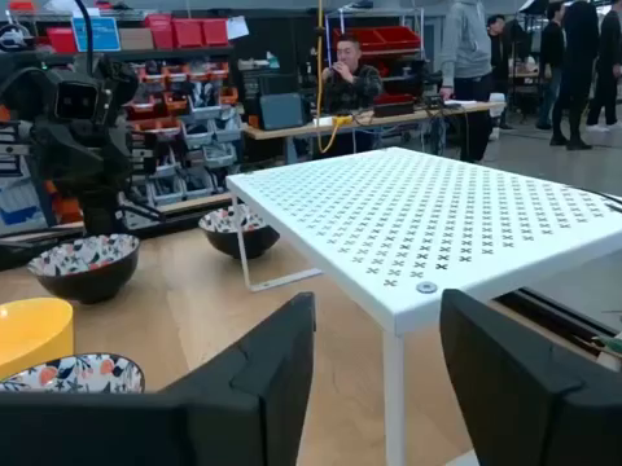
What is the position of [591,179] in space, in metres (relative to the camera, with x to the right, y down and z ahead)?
(2.211, -0.424, 3.182)

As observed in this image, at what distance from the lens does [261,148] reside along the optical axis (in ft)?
8.65

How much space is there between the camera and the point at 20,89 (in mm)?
502

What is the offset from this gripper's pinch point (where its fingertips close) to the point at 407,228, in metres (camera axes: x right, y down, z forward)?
(0.047, -0.022, 0.164)

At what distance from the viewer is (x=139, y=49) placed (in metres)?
2.15

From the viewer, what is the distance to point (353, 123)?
2615mm

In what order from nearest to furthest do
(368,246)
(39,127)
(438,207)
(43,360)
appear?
1. (368,246)
2. (438,207)
3. (43,360)
4. (39,127)

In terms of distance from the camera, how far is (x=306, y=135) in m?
2.53

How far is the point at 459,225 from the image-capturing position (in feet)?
0.87

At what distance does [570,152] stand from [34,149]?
4653 millimetres

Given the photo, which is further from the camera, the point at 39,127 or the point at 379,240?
the point at 39,127

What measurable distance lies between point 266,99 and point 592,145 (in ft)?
11.63

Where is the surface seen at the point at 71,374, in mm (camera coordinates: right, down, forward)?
(-174, 103, 314)

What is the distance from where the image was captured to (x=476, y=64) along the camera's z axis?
2910 millimetres

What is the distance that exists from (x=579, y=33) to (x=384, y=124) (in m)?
2.31

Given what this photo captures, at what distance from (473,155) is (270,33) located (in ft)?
7.42

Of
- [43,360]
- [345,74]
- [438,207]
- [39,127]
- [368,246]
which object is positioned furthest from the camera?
[345,74]

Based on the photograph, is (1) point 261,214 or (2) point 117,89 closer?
(1) point 261,214

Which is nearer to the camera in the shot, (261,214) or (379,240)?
(379,240)

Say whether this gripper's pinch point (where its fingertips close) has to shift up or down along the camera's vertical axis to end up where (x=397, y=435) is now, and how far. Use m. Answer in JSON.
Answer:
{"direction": "down", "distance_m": 0.084}

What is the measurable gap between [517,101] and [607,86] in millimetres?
874

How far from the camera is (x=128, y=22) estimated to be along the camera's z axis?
6.966 ft

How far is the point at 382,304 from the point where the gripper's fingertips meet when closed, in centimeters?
8.1

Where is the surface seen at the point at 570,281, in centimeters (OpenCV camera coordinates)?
(25.8, 4.8, 40.2)

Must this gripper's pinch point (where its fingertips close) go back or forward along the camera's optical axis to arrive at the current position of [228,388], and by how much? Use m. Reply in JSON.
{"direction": "back", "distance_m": 0.049}

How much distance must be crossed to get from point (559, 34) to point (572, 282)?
13.714ft

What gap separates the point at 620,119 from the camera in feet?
13.62
